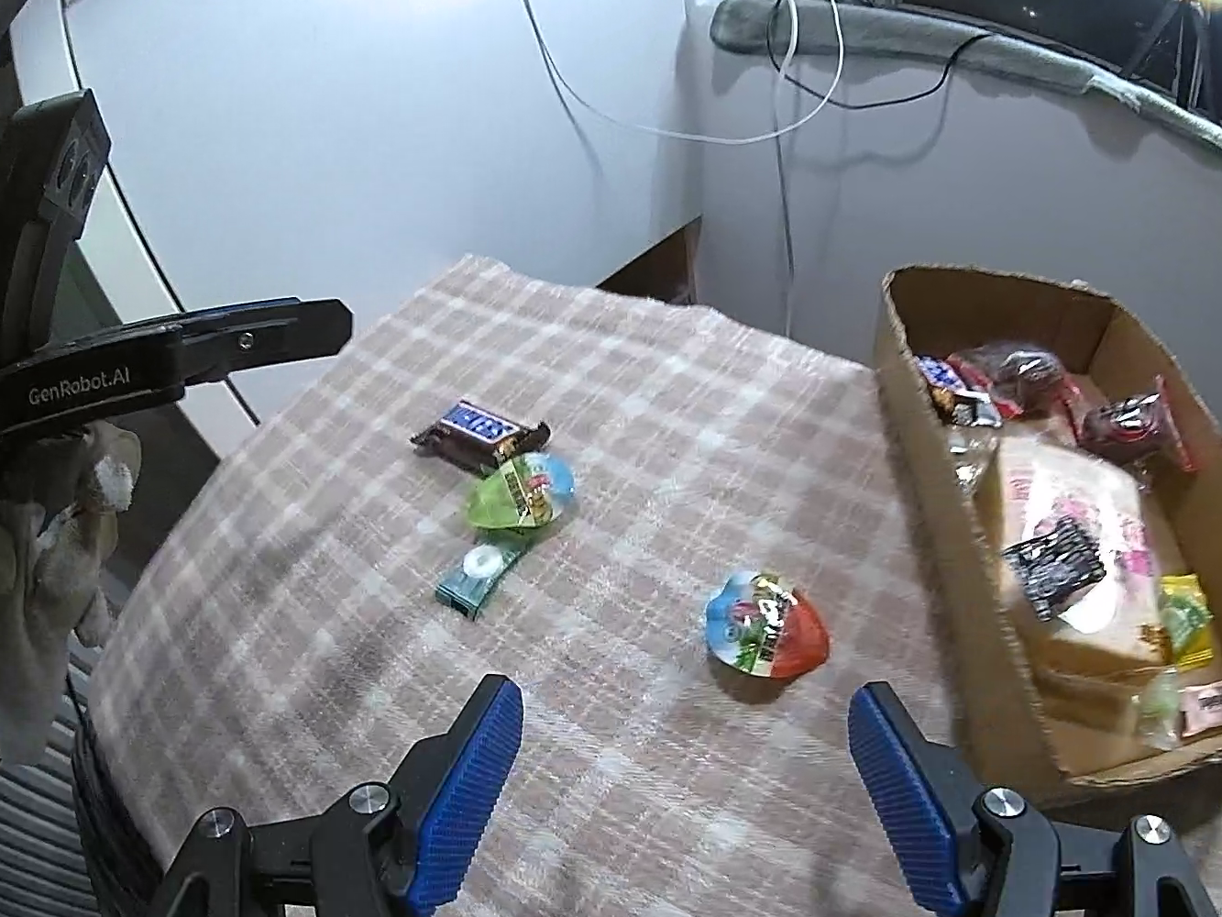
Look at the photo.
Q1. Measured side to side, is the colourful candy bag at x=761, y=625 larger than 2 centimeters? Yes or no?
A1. yes

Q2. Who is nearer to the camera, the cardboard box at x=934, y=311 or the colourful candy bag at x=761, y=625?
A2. the colourful candy bag

